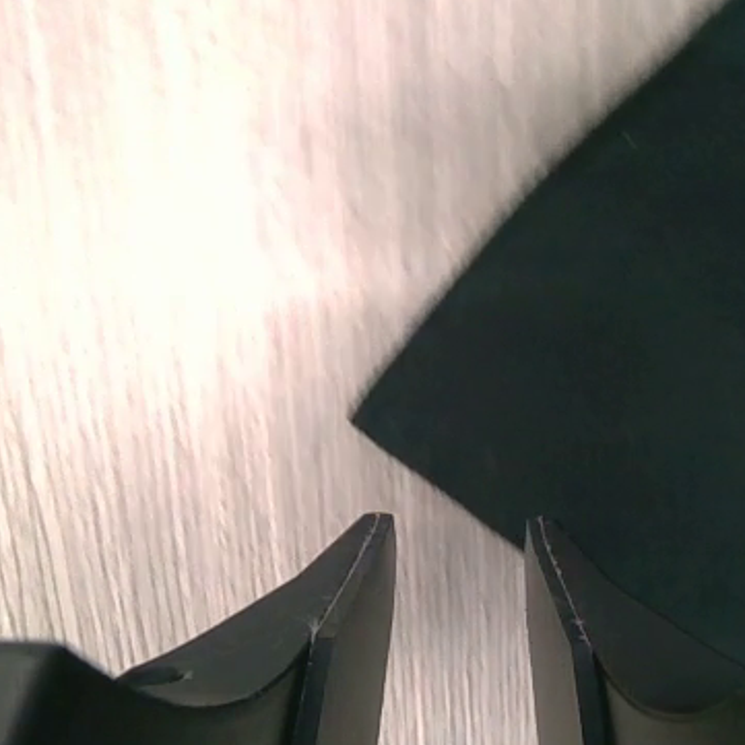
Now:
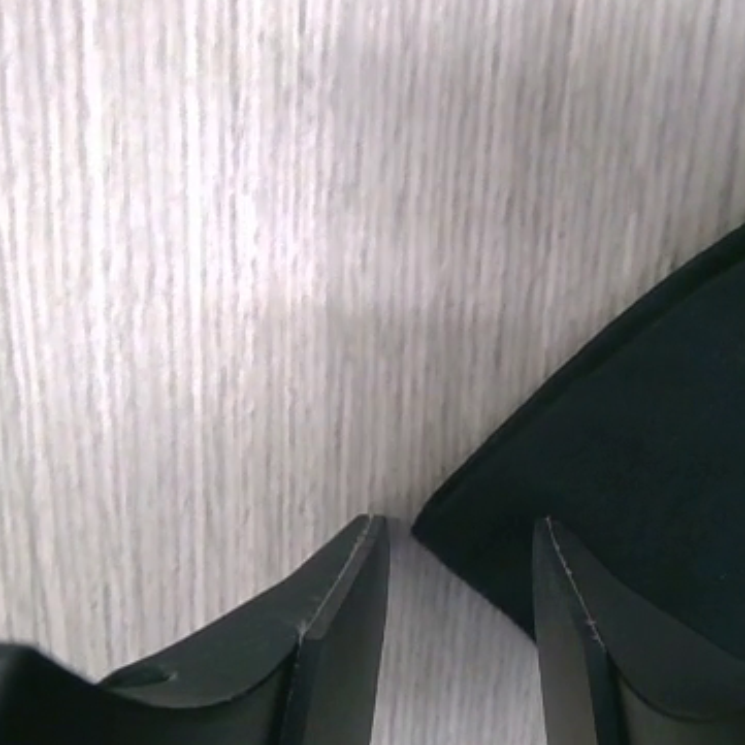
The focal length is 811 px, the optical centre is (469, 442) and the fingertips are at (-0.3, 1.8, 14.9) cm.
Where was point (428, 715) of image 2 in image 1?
[421, 645]
